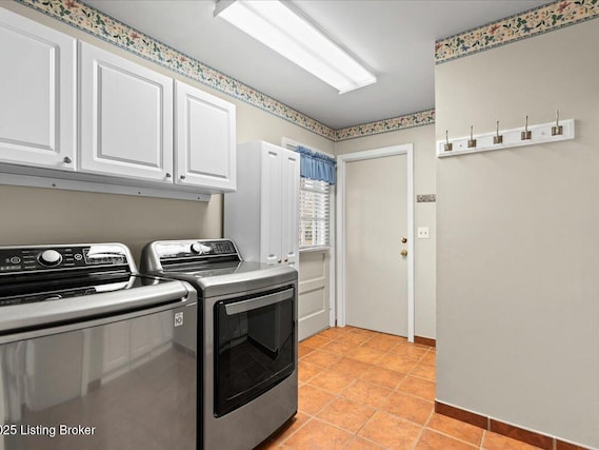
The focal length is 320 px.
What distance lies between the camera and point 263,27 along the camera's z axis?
1.94m

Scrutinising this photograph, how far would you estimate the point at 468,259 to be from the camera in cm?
202

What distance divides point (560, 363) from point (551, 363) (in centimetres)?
4

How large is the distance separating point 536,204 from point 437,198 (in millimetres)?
568

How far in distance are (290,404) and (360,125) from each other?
3147mm

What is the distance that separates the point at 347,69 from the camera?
250 centimetres

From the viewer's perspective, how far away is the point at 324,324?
3.93 metres

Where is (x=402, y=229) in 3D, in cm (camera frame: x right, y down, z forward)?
(119, 5, 361)

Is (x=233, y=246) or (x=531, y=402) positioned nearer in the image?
(x=531, y=402)

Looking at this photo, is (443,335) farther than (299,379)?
No

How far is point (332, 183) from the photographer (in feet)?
13.1

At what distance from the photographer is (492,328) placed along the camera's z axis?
76.0 inches

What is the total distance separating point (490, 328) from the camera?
76.3 inches

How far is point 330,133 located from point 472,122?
7.27 feet

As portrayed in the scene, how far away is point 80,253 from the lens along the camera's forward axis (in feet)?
5.51

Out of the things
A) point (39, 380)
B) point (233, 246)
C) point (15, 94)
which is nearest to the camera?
point (39, 380)

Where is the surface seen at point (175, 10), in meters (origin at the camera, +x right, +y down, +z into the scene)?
(-0.73, -1.27, 1.91)

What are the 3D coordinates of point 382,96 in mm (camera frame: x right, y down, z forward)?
(818, -1256, 3077)

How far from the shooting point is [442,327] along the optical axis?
2.12 metres

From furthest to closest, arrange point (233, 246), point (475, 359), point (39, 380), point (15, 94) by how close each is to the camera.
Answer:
point (233, 246), point (475, 359), point (15, 94), point (39, 380)

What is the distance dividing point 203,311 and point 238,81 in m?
2.08

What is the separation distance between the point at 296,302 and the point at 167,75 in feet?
6.08

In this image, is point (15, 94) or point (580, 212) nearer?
point (15, 94)
